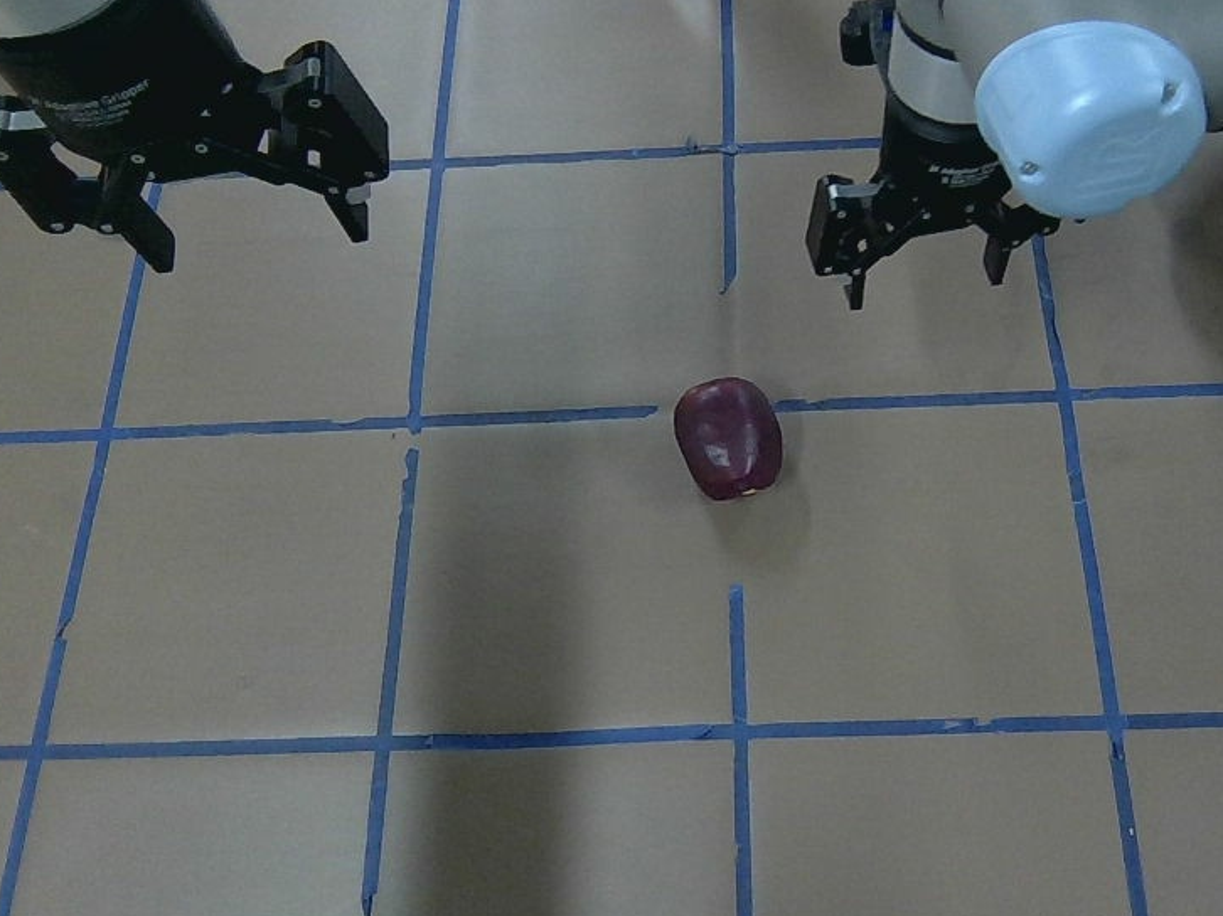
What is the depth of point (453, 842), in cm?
76.8
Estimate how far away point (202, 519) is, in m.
0.869
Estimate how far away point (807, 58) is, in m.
1.018
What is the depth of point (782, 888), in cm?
74.4
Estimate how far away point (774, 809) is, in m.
0.765
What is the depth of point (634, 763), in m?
0.779
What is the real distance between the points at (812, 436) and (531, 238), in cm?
28.7
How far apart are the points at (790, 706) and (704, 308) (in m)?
0.312
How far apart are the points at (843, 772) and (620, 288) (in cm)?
40.6
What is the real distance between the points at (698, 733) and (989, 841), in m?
0.198
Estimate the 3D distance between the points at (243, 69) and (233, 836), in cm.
53.7
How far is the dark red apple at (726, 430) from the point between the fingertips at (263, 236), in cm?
34.8
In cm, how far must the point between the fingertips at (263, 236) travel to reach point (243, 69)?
11.3
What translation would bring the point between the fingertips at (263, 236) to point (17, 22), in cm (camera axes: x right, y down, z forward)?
-1.1, -3.9, -17.6
